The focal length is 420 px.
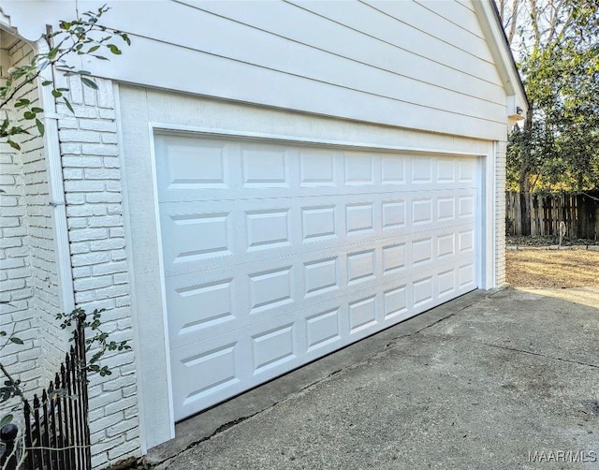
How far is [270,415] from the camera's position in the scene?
3197mm

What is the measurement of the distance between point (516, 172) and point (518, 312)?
29.2 ft

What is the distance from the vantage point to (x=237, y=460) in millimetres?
2664

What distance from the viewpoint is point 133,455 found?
2648 mm

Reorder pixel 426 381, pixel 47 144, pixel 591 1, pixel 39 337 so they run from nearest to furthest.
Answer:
pixel 47 144 < pixel 39 337 < pixel 426 381 < pixel 591 1

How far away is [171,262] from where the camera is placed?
306cm

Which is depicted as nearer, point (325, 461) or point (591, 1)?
point (325, 461)

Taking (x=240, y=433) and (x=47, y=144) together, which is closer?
(x=47, y=144)

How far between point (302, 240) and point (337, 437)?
1784 millimetres

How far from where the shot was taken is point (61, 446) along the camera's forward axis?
76.7 inches

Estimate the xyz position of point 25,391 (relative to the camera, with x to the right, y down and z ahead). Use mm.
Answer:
(-1782, 1020, 2713)

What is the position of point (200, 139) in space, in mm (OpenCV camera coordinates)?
(-751, -730, 3170)

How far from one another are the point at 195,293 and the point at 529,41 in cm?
1276

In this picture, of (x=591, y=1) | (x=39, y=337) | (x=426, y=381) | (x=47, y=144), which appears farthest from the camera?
(x=591, y=1)

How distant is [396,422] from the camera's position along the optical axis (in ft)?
9.92

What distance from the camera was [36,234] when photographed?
2.61 metres

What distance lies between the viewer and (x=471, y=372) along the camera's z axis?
3803mm

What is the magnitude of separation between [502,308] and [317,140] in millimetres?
3747

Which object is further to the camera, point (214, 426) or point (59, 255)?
point (214, 426)

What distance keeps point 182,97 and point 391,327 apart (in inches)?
144

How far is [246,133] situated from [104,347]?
74.8 inches

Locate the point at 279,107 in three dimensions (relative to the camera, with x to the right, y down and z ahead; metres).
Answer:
(-0.17, -1.09, 3.54)

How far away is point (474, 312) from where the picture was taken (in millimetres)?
5680
